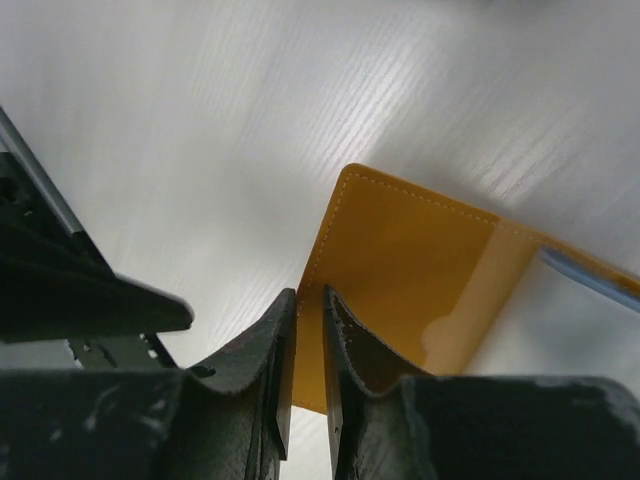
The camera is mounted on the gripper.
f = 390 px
### I need the approach-axis distance from the fingertips to the card holder @ 400,260. Use a full sentence.
The gripper's remaining advance to be level with the card holder @ 400,260 is 0.006 m.

### how much to nudge the hand left or right for the card holder @ 400,260
Use a full sentence.
The lateral shift required before the jaws line up with the card holder @ 400,260 is 0.033 m to the right.

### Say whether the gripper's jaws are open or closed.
The gripper's jaws are nearly closed, with only a narrow gap between the tips.

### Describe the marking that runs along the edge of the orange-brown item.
A line of stitching runs along its edge.

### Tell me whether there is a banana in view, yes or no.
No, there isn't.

